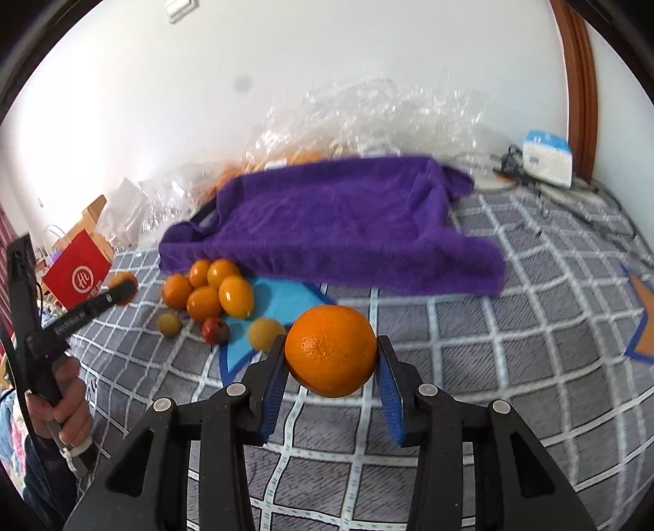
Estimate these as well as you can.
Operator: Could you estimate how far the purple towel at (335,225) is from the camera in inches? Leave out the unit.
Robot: 10.4
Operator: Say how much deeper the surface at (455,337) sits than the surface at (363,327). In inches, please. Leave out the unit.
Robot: 1.7
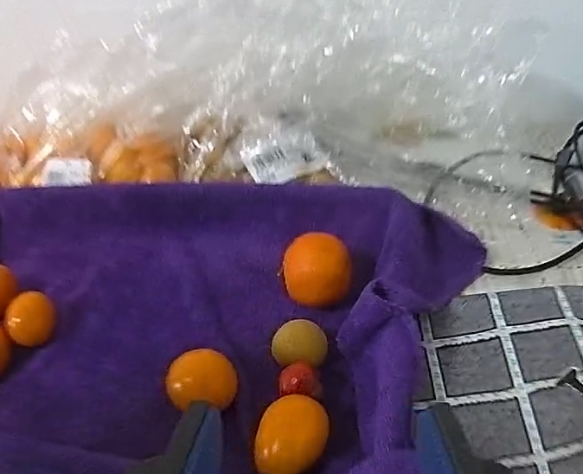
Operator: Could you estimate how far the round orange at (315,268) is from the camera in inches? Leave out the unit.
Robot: 11.2
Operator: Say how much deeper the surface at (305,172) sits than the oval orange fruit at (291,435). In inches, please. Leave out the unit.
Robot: 5.8
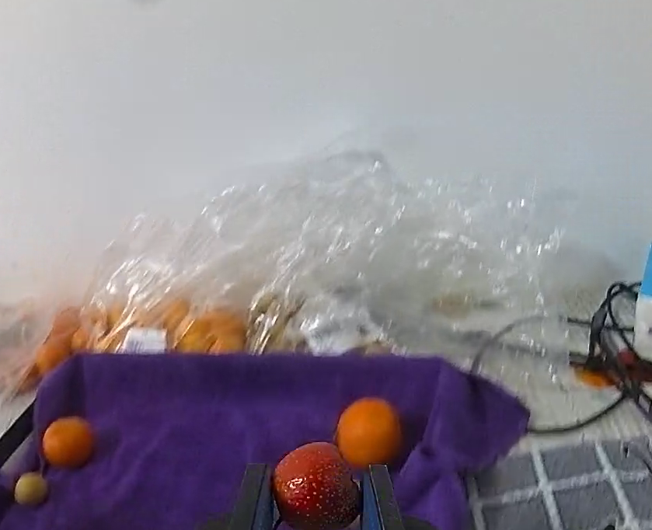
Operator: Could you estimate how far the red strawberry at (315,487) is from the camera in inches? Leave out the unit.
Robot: 3.9
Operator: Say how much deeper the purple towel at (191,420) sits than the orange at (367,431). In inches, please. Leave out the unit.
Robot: 3.1
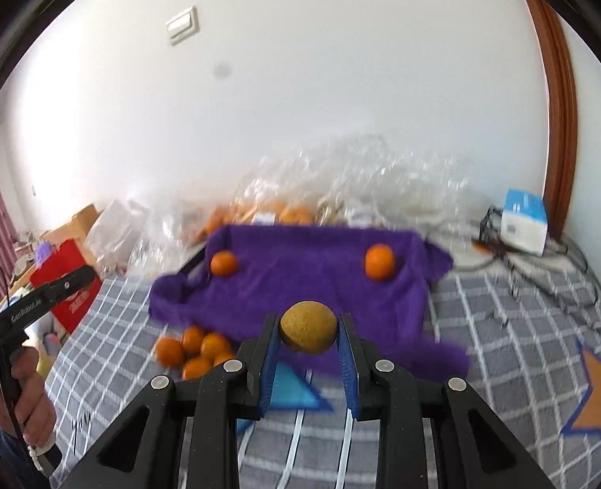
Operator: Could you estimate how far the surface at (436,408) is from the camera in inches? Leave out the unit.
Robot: 2.2
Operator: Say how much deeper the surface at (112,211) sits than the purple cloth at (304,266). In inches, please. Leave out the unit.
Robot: 6.6
